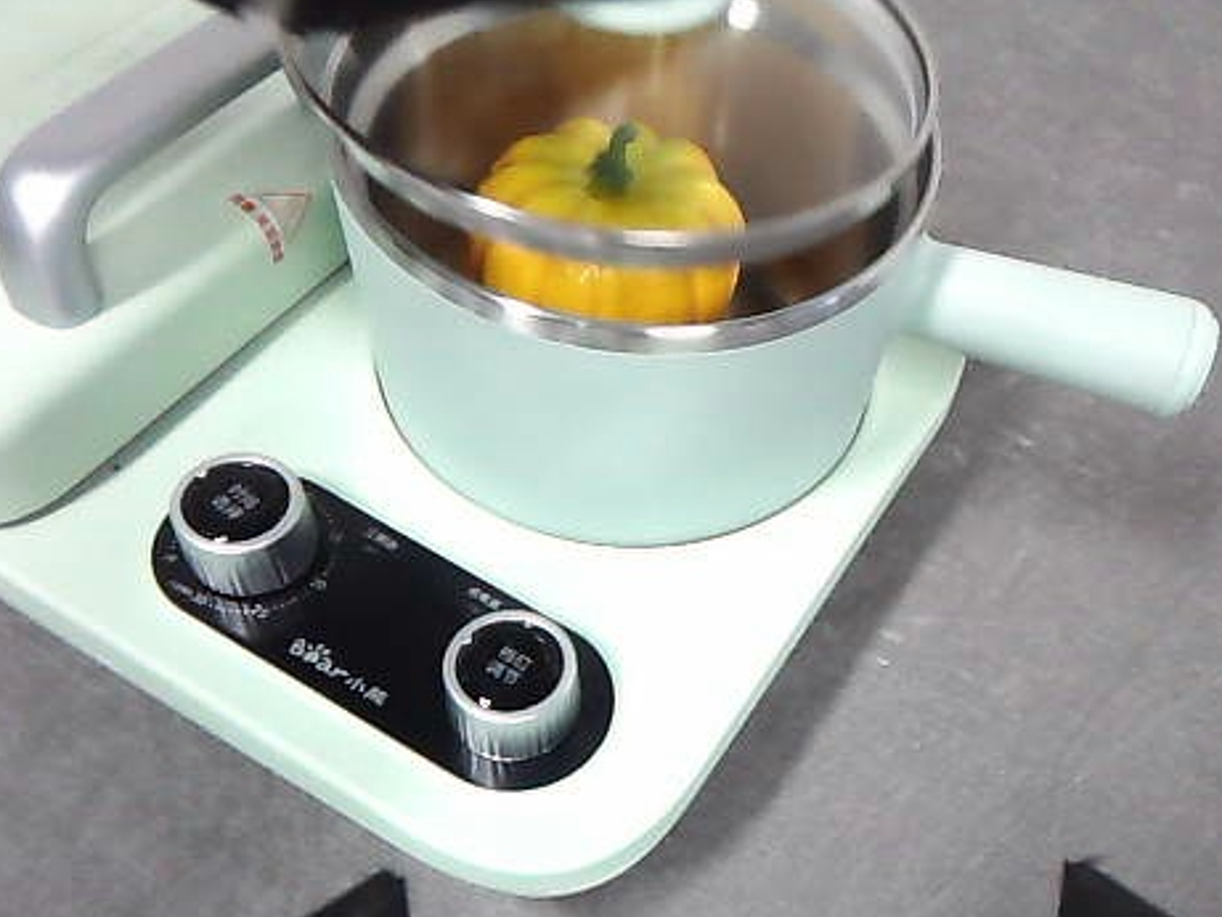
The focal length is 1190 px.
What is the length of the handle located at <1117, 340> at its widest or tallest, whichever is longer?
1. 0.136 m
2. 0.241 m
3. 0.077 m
3

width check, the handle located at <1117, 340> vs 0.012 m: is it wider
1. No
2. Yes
2

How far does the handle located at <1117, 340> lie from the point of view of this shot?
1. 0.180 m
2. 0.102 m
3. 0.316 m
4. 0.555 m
3

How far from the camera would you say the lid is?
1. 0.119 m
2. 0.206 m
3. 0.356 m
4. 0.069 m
3

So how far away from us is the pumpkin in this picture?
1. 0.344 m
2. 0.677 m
1

